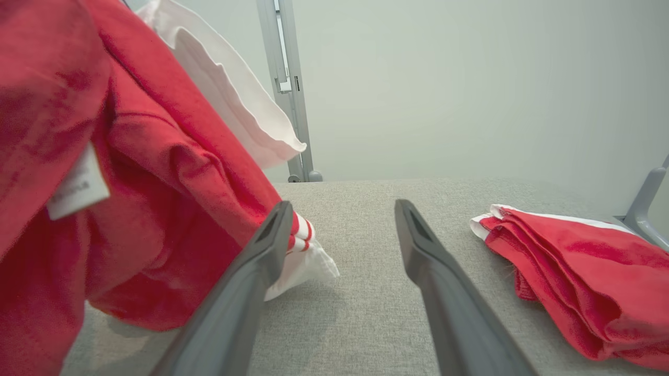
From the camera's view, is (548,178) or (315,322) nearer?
(315,322)

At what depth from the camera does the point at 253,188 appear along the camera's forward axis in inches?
5.19

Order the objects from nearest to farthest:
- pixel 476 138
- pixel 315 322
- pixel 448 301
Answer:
pixel 448 301 → pixel 315 322 → pixel 476 138

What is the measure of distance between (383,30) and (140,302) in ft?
2.09

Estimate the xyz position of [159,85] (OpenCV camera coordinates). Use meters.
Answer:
(-0.070, -0.042, 0.102)

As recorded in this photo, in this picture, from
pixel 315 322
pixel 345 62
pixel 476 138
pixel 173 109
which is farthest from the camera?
pixel 476 138

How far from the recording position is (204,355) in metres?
0.05

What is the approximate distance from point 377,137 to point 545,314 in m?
0.55

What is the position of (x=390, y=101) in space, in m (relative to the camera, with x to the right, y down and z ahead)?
(0.146, -0.217, 0.643)

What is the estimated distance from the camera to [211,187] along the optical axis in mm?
116

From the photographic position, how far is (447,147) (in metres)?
0.69

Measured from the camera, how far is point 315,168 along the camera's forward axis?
0.77 m

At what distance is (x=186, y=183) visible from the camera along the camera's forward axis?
0.371 feet

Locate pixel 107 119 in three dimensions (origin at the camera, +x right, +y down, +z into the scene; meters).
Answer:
(-0.084, -0.026, 0.094)

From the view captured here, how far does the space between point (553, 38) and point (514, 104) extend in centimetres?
15.2

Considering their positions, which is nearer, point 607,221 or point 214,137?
point 214,137

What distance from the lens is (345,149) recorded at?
72.3 centimetres

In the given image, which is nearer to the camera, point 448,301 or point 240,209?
point 448,301

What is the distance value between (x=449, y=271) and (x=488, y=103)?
2.258ft

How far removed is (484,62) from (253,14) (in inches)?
21.23

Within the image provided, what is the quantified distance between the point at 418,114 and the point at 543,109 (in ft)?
0.99

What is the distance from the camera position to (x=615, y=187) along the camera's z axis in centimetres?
68.5

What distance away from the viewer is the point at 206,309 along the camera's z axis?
0.200 ft
